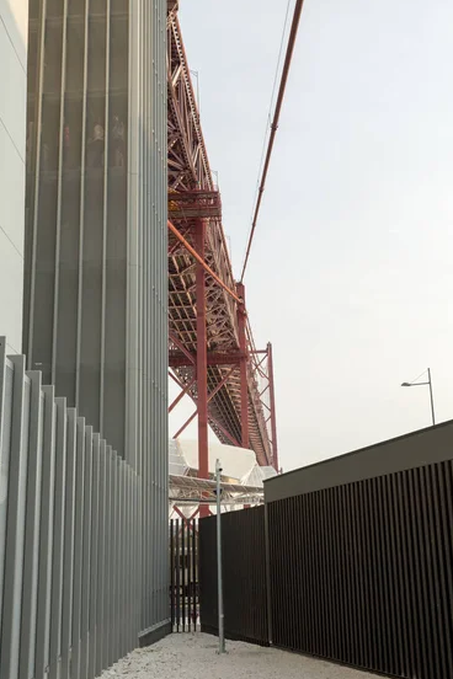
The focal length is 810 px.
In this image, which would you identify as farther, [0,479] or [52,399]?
[52,399]

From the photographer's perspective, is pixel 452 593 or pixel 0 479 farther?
pixel 452 593

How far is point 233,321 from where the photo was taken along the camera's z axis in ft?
174

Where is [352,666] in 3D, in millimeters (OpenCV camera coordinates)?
(2023, 5239, 12935)

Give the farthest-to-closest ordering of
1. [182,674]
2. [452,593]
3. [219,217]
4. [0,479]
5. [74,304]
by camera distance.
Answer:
1. [219,217]
2. [74,304]
3. [182,674]
4. [452,593]
5. [0,479]

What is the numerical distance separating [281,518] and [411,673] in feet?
19.5

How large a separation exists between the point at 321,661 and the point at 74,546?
7274 mm

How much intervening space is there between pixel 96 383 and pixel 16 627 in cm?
1181

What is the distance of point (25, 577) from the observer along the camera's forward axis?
648cm

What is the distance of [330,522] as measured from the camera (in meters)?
14.0

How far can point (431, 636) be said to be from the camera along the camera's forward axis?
10.6 m

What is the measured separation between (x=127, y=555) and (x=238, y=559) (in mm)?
5749

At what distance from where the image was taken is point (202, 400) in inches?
1531

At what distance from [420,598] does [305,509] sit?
453 centimetres

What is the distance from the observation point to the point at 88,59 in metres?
19.6

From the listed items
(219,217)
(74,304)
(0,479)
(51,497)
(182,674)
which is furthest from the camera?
(219,217)

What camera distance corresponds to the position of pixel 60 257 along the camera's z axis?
1862 cm

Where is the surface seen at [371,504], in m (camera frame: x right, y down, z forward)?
(2.24, 2.56, 12.47)

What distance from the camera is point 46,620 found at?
7.01 m

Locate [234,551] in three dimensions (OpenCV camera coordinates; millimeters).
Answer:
(196, 5204, 19774)

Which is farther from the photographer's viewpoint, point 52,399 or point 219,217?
point 219,217

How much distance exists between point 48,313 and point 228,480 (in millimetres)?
27842

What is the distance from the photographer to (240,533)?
19347 mm
